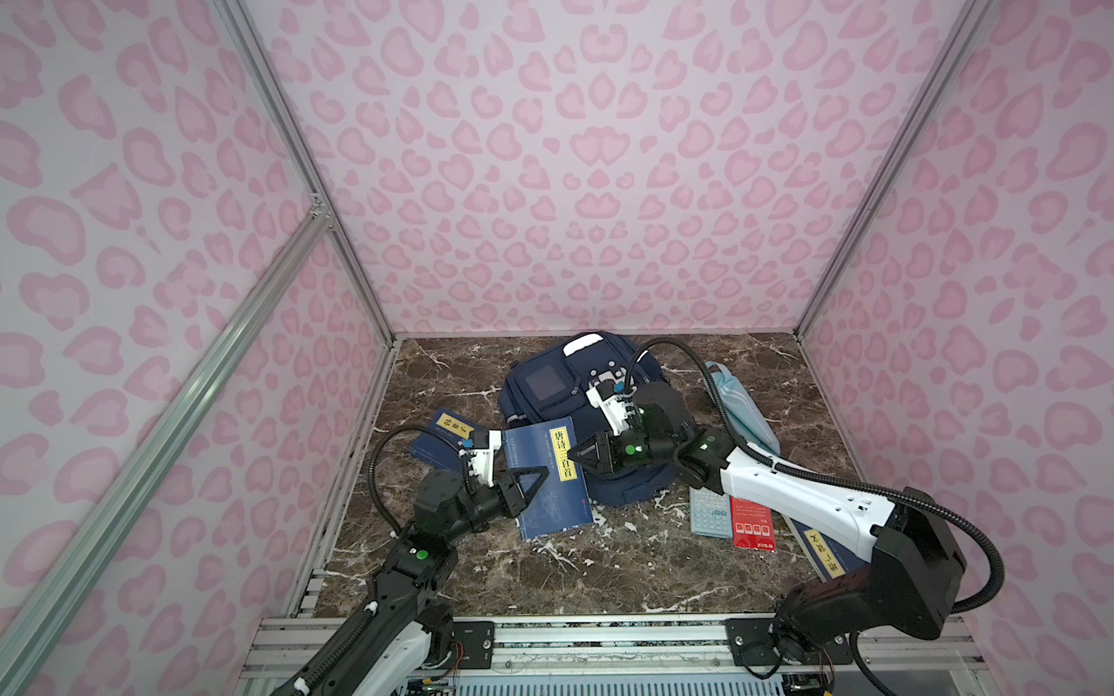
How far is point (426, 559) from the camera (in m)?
0.60
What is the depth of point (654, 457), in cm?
66.1
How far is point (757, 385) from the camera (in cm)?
111.6
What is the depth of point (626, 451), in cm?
67.9
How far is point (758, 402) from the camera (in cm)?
106.6
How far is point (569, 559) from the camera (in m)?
0.84
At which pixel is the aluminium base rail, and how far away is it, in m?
(693, 642), 0.764 m
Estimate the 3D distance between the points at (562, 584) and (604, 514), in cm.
15.8
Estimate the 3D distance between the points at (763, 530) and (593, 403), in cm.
45.8
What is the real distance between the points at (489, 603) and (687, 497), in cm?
44.2
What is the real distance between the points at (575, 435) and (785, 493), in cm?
35.1
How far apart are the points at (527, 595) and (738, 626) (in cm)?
38.0
